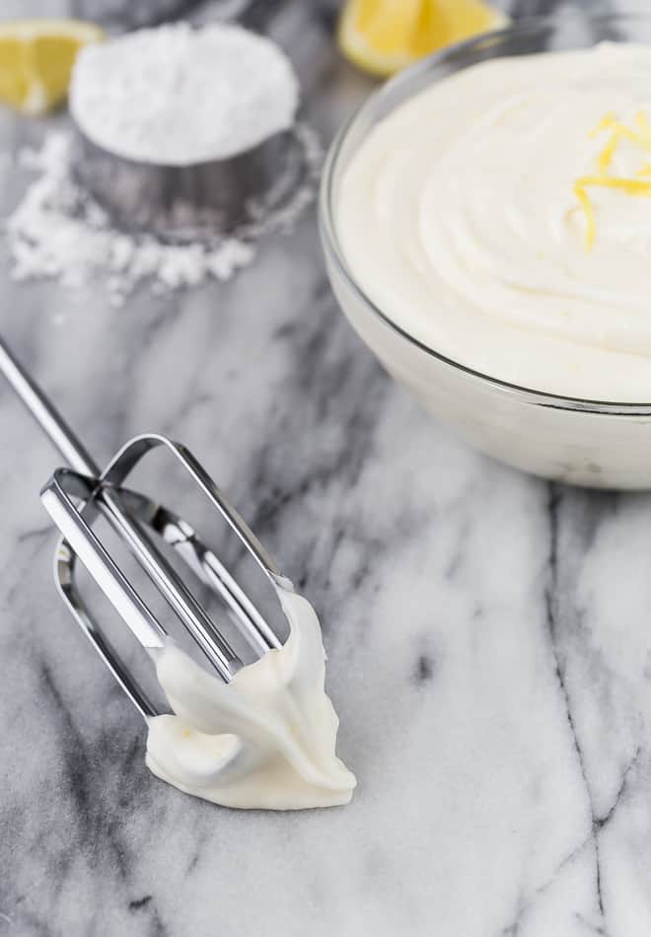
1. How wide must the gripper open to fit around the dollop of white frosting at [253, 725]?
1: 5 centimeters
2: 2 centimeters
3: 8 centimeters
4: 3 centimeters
1
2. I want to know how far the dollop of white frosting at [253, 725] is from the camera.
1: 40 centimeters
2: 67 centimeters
1
